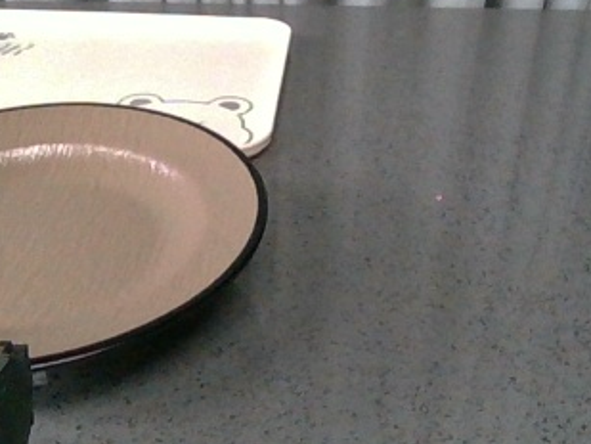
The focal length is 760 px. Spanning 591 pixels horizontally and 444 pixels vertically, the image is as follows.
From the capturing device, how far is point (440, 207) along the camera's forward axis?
1.479 feet

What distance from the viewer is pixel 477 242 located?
1.381 ft

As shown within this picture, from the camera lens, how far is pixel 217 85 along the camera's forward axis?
23.27 inches

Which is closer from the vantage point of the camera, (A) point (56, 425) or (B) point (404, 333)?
(A) point (56, 425)

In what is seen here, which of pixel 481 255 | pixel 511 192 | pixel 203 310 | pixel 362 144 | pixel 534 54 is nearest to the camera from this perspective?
pixel 203 310

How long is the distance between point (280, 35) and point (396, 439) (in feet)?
1.49

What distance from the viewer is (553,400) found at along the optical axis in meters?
0.32

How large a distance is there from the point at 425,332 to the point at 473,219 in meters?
0.11

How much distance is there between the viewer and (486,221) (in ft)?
1.44

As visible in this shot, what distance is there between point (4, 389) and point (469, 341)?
28.9cm

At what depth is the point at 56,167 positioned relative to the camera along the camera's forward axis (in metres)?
0.42

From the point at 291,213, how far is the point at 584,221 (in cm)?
16.8

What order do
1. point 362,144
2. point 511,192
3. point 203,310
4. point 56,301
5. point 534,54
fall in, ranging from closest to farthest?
point 56,301 < point 203,310 < point 511,192 < point 362,144 < point 534,54

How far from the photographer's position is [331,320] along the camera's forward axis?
362mm

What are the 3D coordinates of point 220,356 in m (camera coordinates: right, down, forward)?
(-0.033, 0.059, 0.338)

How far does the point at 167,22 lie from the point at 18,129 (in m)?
0.30

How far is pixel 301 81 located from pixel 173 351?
322 millimetres

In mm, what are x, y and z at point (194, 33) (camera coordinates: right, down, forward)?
(-93, -172, 688)

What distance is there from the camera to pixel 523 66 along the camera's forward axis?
647 mm

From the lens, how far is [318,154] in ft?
1.65

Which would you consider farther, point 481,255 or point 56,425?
point 481,255

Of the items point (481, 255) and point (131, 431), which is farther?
point (481, 255)

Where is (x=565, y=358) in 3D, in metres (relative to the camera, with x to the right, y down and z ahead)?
(0.120, 0.061, 0.345)
